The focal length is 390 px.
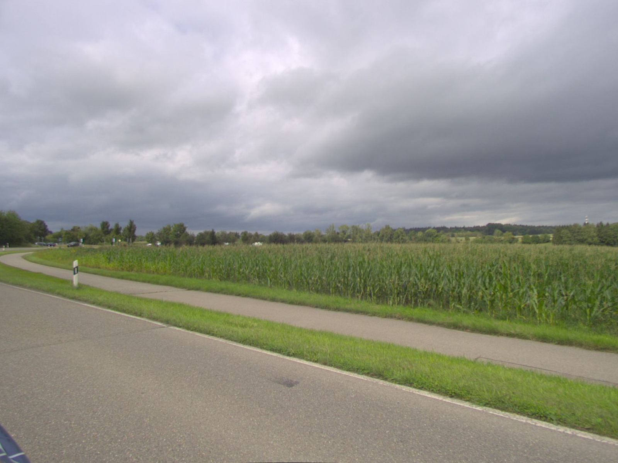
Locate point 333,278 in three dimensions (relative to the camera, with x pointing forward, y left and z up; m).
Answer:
(13.86, -0.85, -1.65)

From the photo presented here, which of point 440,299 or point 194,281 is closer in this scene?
point 440,299

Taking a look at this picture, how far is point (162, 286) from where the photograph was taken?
1767cm

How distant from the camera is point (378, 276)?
13.2 m

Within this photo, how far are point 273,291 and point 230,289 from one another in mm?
1790

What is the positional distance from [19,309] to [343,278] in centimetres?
923

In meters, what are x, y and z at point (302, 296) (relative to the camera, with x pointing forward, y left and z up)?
(13.41, 0.25, -2.20)

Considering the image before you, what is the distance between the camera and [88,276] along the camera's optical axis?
78.6ft

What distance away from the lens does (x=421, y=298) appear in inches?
506

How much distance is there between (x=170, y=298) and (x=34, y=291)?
443 centimetres

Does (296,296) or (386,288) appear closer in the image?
(386,288)

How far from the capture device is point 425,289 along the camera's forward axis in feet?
38.1

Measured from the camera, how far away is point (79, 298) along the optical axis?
10.3 m

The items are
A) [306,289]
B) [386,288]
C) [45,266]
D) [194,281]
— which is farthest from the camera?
[45,266]

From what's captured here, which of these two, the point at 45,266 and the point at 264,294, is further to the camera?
the point at 45,266

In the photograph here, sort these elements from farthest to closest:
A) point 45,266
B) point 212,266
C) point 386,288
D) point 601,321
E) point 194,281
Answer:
point 45,266 → point 212,266 → point 194,281 → point 386,288 → point 601,321

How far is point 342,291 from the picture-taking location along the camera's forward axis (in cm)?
1522

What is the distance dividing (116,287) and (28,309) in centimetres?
924

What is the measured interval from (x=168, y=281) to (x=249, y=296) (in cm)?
647

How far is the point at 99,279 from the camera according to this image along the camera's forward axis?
21.5 metres

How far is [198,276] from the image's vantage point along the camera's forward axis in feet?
61.8

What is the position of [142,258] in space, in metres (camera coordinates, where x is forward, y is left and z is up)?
(25.76, 11.35, -1.81)

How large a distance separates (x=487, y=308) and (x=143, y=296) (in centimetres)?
1189
